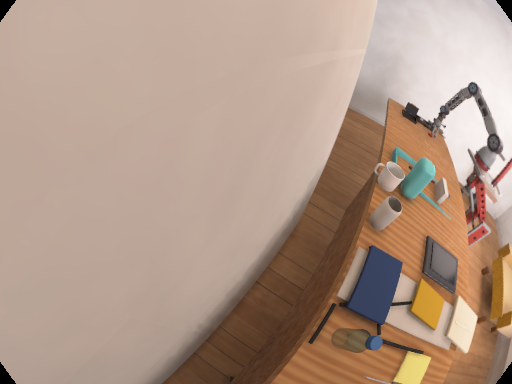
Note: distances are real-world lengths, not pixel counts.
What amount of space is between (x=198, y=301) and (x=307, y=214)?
4.182 ft

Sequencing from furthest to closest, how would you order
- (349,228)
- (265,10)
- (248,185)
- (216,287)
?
(349,228), (216,287), (248,185), (265,10)

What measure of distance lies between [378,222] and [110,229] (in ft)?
2.21

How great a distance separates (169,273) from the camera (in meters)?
0.15

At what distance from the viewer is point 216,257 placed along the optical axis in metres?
0.23

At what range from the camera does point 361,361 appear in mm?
300

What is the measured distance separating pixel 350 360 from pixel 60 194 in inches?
24.77

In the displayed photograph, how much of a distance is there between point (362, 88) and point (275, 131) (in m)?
3.14

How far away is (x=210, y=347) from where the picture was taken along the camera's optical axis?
2.741ft

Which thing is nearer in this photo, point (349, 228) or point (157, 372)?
point (157, 372)

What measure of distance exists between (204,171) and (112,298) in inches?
4.71

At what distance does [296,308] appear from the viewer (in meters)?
0.74

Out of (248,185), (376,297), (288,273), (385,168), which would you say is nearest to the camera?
(248,185)

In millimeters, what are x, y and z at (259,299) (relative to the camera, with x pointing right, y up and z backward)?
(22, -689, -1049)

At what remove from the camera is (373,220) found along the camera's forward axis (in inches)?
21.63

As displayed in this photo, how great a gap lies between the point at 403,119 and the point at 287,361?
1.80m

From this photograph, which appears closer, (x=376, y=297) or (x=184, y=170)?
(x=184, y=170)

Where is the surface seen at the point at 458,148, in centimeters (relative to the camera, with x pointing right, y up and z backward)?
(328.3, 70.5, -163.0)

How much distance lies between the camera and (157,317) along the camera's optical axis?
0.548ft

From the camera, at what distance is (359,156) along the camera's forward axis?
191.7cm

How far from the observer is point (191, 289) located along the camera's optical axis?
216mm

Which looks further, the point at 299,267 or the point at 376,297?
the point at 299,267

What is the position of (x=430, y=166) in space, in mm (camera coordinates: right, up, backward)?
(690, 101, -496)
